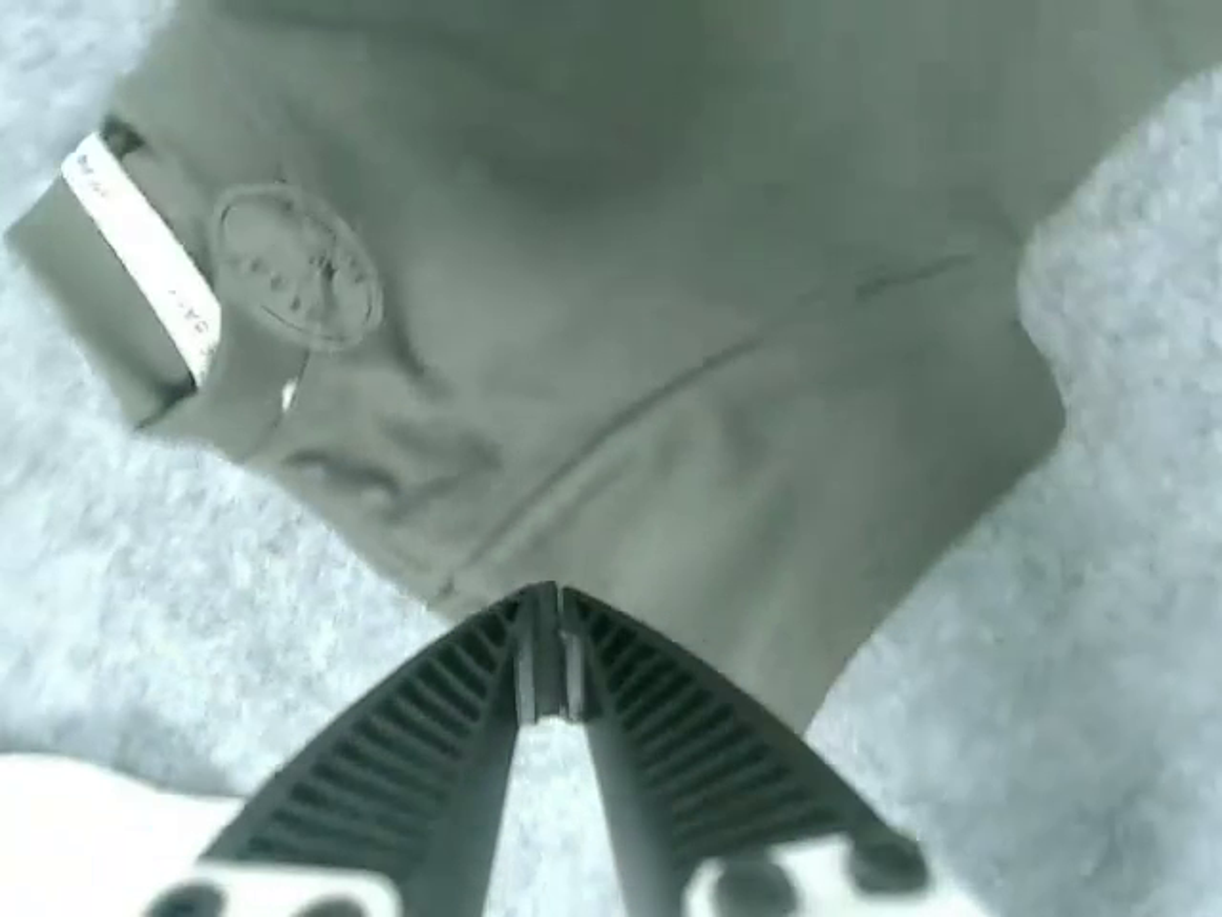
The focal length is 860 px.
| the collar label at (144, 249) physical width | 1.2 centimeters |
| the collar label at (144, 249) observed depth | 17.5 centimeters |
